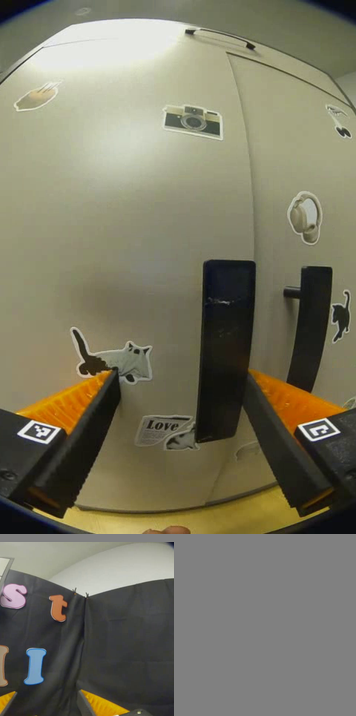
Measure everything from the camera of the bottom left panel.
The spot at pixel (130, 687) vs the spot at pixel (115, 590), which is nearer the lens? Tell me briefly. It's the spot at pixel (130, 687).
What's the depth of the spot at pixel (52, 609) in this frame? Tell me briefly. It's roughly 89.5cm from the lens.
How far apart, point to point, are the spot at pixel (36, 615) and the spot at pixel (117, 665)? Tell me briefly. About 74.1cm, straight-line.
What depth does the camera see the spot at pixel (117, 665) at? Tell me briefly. It's about 84.3cm away.
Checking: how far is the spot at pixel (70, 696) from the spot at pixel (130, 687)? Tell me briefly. About 57.2cm, straight-line.
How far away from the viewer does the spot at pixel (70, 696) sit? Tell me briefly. About 91.8cm.
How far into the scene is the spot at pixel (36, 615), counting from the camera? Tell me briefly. The spot at pixel (36, 615) sits about 78.7cm away.
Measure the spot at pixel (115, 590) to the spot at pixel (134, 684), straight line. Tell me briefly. ~90.2cm
